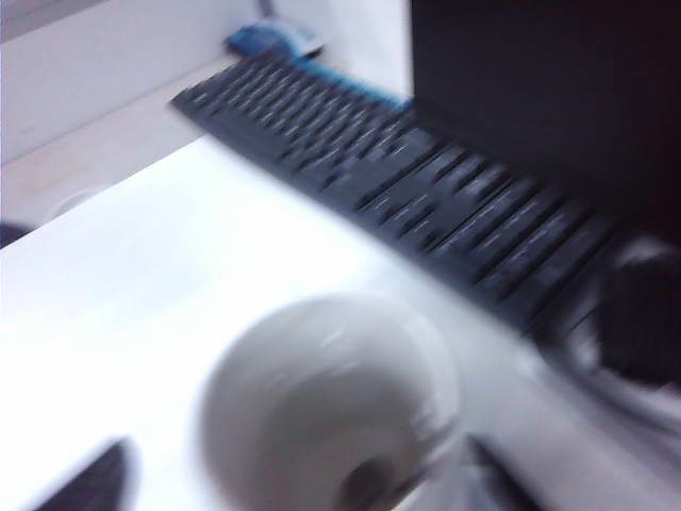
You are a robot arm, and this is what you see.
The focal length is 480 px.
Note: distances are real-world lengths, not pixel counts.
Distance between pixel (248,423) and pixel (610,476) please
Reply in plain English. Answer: ~18.1 cm
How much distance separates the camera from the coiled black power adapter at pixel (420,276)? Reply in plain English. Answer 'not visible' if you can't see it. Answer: not visible
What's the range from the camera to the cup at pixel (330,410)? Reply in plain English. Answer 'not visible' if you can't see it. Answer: About 19.9 cm from the camera.
